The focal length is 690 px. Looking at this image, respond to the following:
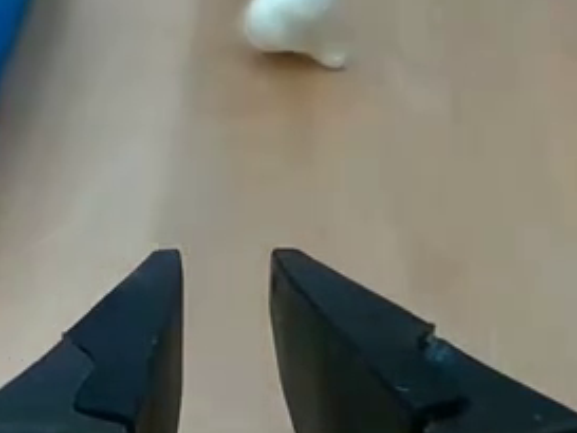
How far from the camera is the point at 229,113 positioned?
9.24 inches

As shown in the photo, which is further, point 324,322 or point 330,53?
point 330,53

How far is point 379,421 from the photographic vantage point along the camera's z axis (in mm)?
70

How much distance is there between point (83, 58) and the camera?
240mm

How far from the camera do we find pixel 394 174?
0.231 m

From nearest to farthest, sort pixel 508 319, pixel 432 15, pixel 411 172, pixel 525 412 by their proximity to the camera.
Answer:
pixel 525 412 → pixel 508 319 → pixel 411 172 → pixel 432 15

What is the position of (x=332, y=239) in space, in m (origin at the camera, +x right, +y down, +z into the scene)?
(0.012, 0.007, 0.215)

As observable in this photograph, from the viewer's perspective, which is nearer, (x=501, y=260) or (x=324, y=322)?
(x=324, y=322)

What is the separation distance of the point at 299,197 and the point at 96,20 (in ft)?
0.350

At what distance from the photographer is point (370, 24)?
26.6 centimetres

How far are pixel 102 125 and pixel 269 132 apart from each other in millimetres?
57

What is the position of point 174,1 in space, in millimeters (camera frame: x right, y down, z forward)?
(-45, -84, 261)

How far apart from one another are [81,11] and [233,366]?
150 mm

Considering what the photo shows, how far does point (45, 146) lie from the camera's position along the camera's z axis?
0.218 meters

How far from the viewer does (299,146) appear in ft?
0.759

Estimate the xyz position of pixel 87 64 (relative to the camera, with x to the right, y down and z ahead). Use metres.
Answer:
(-0.073, -0.055, 0.238)

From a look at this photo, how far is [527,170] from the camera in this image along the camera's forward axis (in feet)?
0.781

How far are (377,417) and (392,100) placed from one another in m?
0.189

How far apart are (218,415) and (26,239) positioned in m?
0.077

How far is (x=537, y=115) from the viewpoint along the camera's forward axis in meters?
0.252

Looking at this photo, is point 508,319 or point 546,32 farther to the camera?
point 546,32

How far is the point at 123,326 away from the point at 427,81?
20.0cm

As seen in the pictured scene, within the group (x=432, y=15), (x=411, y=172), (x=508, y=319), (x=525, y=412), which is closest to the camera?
(x=525, y=412)
